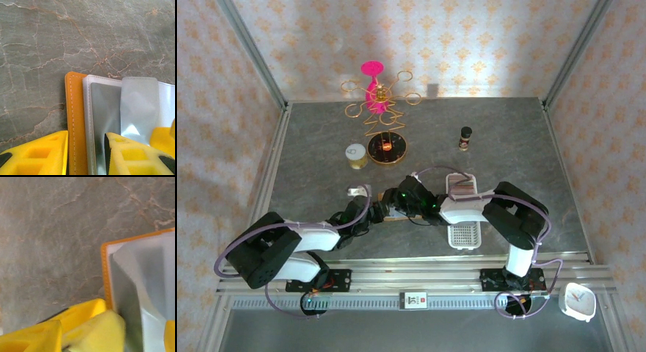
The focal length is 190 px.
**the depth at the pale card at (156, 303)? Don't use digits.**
one hundred ten millimetres

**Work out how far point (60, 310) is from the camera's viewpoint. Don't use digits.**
two hundred thirty millimetres

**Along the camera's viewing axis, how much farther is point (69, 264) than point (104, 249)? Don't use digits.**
forty-eight millimetres

